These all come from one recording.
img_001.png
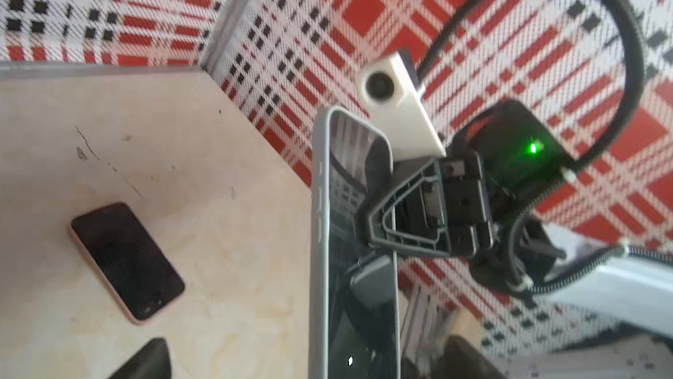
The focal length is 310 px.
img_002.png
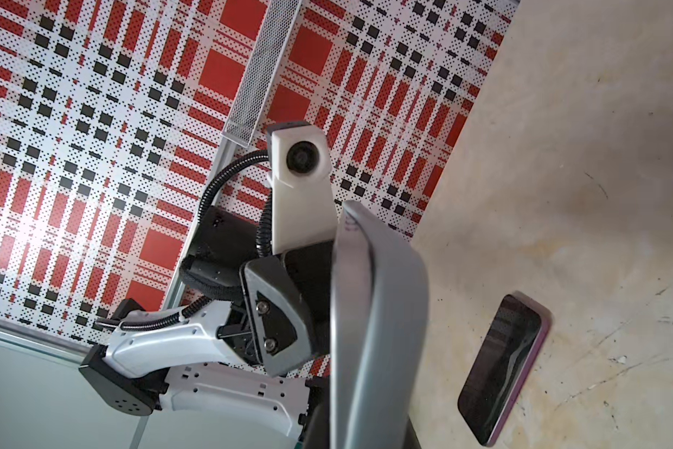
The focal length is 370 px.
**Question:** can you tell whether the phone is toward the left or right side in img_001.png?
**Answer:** left

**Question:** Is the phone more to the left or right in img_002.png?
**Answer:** right

